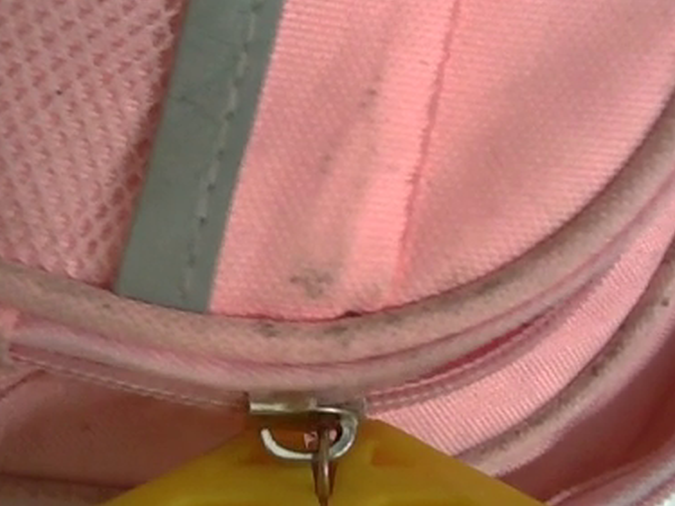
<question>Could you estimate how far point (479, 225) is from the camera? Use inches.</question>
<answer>4 inches</answer>
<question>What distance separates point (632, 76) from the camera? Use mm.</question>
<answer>101 millimetres</answer>
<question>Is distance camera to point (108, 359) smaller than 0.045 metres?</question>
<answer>no</answer>
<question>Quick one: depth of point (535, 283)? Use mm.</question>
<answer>100 millimetres</answer>
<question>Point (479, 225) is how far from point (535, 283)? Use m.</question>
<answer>0.01 metres</answer>
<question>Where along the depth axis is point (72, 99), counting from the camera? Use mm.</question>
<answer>78 millimetres</answer>
